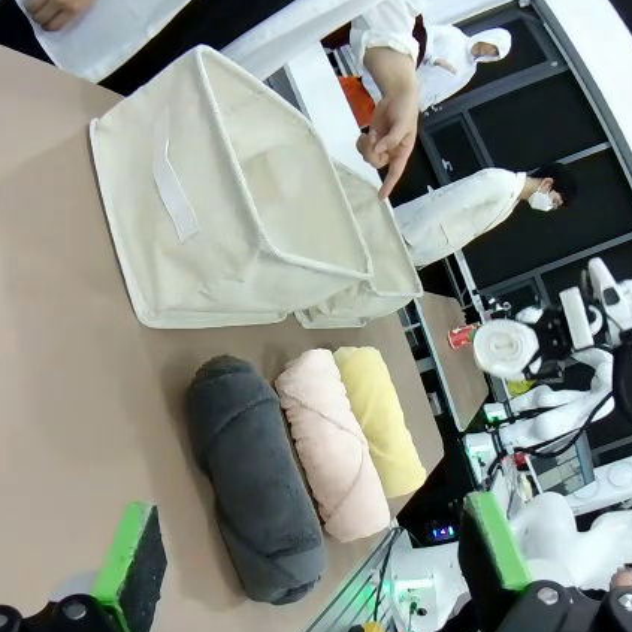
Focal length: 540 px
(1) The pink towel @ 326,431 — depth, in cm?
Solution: ~58.2 cm
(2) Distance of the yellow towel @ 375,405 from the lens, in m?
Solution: ~0.733 m
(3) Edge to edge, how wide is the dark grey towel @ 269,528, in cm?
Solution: ~7.1 cm
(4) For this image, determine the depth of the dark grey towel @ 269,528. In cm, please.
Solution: ~41.4 cm
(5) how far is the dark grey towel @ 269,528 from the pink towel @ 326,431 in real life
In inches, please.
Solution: ~7.3 in
